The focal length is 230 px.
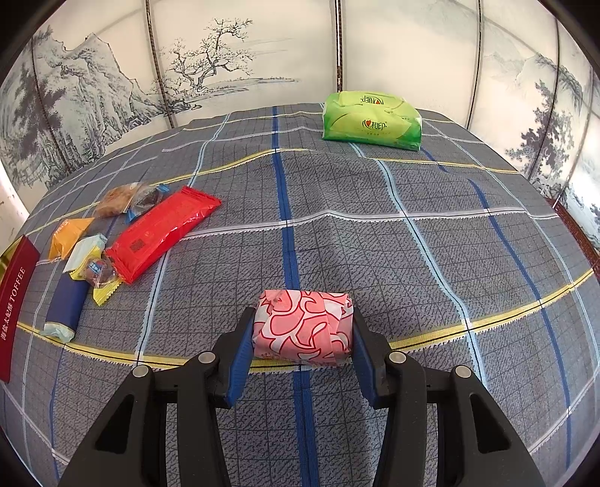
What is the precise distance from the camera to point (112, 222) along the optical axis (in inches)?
8.16

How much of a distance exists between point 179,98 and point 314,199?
1.970 ft

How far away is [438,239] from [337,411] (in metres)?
0.147

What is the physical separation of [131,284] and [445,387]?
212 millimetres

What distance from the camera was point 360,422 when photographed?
89 millimetres

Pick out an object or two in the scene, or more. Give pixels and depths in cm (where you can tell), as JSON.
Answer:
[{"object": "navy bar", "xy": [66, 304]}, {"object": "checked cloth", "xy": [375, 224], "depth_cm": 17.7}, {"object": "green tissue pack", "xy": [371, 121], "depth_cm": 24.9}, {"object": "red wrapper", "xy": [161, 232], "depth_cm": 16.9}, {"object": "orange pack", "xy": [66, 235]}, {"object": "pink roll", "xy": [302, 328], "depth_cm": 10.1}]

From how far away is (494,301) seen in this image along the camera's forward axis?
0.123m

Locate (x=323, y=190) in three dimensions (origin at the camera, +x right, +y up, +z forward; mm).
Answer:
(21, 59, 207)

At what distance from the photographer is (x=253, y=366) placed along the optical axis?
11.2 centimetres

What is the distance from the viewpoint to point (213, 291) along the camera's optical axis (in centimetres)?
14.4

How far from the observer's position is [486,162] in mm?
266

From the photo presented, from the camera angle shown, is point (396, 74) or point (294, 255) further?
point (396, 74)

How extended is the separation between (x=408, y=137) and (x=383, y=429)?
1.018 feet

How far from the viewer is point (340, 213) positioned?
18.4 centimetres

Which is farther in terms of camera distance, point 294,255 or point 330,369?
point 294,255

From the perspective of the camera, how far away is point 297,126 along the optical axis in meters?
0.333

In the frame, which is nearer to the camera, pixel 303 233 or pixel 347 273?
pixel 347 273

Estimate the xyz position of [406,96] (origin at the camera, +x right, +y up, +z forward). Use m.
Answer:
(0.312, 0.467, 0.510)
